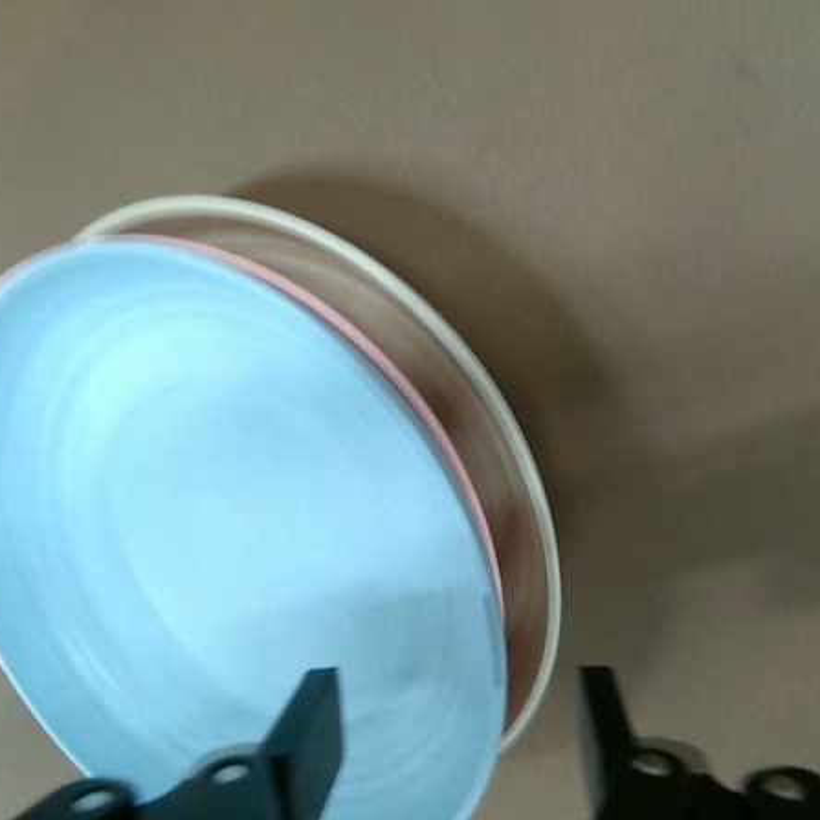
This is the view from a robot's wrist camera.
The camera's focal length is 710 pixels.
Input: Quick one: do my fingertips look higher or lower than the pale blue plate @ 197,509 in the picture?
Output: Lower.
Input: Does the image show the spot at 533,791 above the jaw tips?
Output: No.
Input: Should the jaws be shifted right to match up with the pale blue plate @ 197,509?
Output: No.
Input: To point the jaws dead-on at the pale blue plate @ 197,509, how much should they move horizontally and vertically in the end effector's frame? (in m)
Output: Left 0.08 metres; up 0.03 metres.
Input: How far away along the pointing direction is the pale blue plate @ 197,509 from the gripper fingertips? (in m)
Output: Approx. 0.06 metres.
